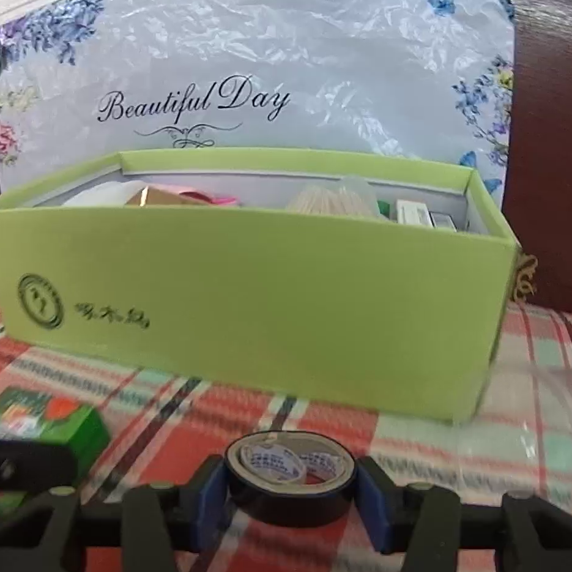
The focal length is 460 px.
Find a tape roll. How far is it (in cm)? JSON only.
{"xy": [295, 479], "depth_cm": 12.2}
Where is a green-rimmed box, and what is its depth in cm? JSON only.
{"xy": [329, 308], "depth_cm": 17.9}
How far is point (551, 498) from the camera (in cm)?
16.1
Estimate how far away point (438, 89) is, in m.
0.26
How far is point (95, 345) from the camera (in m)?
0.23
